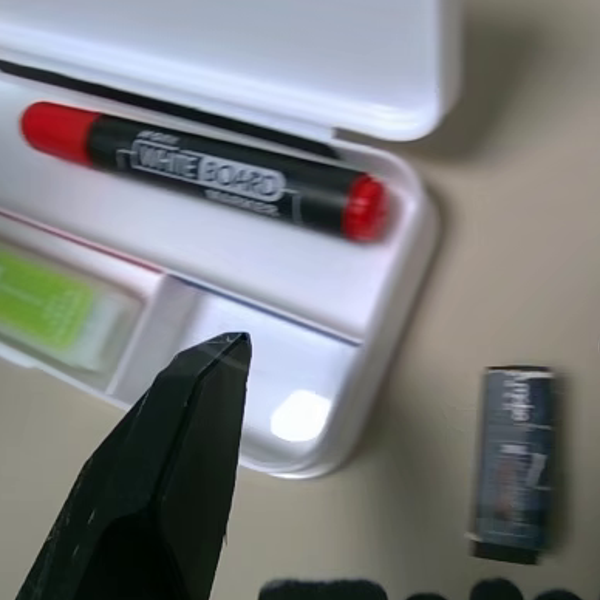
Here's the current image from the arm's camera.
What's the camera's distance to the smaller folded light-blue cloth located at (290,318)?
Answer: not found
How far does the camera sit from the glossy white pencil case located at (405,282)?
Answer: 15.8 cm
